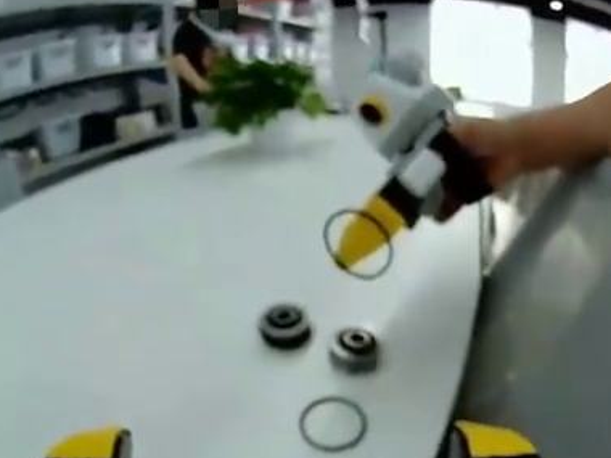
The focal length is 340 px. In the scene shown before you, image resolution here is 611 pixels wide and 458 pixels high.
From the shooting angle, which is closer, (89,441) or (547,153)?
(89,441)

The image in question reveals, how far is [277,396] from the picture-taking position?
224mm

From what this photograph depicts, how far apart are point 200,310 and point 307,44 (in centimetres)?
446.8

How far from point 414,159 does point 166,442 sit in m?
0.253

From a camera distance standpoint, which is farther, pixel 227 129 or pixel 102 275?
pixel 227 129

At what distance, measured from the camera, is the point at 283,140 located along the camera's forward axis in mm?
952

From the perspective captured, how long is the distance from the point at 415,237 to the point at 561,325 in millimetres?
259

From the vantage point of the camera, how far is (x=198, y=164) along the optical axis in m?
0.902

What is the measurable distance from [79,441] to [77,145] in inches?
98.01

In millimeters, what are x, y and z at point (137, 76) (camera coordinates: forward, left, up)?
(2500, 1410, 1375)

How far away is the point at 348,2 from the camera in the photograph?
14.669 ft

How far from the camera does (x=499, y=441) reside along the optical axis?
0.080 meters

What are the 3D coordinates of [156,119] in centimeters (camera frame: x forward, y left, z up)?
(276.8, 130.9, 102.1)

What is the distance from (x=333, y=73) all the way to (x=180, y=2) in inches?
128.95

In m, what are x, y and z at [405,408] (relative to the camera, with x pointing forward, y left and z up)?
(0.210, -0.073, -0.124)

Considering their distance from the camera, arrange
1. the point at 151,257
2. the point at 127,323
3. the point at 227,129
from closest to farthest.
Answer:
the point at 127,323
the point at 151,257
the point at 227,129

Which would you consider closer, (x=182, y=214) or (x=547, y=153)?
(x=547, y=153)

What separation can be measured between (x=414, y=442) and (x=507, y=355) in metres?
0.138

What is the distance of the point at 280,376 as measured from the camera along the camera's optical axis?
0.242m

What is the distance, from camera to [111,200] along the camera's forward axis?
68.2 cm

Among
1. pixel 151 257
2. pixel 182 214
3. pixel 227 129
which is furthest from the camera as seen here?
pixel 227 129

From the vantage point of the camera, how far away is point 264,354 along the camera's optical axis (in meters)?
0.265

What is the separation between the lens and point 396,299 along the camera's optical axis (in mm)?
328
